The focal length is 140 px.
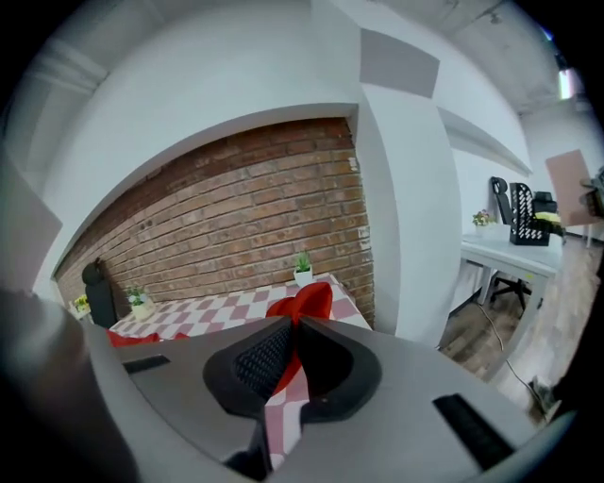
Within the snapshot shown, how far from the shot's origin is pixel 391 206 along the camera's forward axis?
439 mm

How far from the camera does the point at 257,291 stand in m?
0.604

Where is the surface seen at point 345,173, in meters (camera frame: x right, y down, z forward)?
(0.208, -0.323, 0.565)

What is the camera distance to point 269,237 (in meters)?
0.600

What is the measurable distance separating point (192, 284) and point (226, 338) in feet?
2.478

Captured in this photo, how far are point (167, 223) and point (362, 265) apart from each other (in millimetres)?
981

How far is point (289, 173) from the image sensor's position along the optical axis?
55.2cm

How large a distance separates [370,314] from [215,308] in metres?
0.790

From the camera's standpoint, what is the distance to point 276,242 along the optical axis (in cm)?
60.7

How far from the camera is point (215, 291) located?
2.073 ft

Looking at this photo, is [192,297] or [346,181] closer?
[346,181]

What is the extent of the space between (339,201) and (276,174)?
292 millimetres

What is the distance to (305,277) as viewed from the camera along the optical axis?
21.28 inches

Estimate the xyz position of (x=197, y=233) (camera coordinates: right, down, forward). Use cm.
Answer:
(-45.9, -6.2, 57.2)

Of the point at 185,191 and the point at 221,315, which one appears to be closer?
the point at 221,315

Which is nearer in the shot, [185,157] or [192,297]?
[185,157]

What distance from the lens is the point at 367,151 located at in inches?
18.25

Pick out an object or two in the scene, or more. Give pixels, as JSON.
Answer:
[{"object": "red sleeve", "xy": [307, 301]}]
